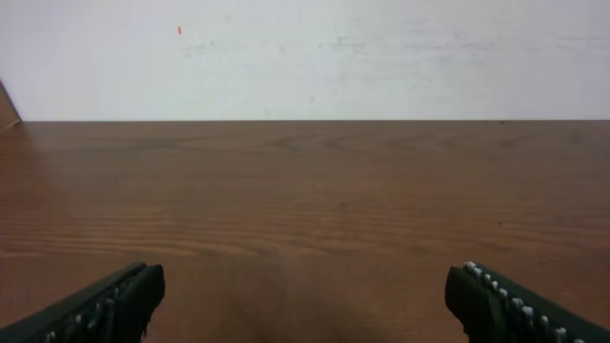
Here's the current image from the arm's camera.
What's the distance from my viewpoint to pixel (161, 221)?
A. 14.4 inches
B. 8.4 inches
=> A.
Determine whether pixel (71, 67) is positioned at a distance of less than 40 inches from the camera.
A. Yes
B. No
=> A.
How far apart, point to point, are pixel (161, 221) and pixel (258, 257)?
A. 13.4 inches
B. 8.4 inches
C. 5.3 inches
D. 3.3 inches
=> C.
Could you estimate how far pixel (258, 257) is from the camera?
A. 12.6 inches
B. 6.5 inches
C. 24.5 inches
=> A.
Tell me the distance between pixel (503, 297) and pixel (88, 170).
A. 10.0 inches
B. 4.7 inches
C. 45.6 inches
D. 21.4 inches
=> D.
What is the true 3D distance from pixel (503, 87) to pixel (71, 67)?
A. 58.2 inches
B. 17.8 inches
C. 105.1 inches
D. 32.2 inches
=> D.
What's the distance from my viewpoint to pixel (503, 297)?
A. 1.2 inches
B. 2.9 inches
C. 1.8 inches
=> B.
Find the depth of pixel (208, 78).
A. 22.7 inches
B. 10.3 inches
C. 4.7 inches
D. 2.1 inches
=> A.
